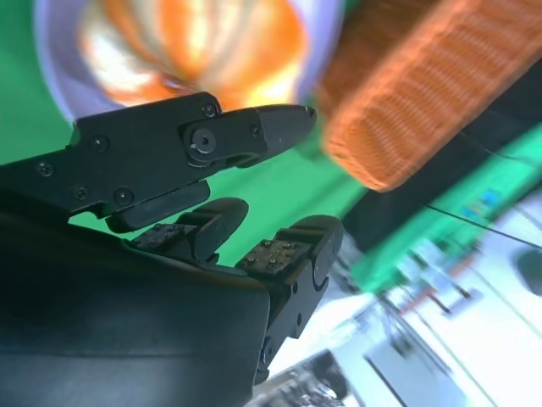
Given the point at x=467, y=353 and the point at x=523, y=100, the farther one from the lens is the point at x=467, y=353.
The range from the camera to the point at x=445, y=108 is 12.8in.
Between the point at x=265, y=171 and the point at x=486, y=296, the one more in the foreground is the point at x=265, y=171.
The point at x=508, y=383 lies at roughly 55.6in from the camera.
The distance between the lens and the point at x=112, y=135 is 2.7in.
